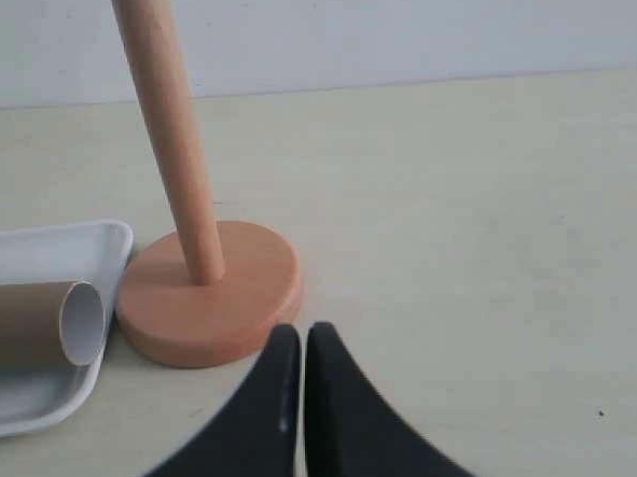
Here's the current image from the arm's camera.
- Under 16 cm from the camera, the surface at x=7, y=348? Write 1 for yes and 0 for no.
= 0
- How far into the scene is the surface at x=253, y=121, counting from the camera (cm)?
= 60.4
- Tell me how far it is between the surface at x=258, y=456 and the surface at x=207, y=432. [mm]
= 10
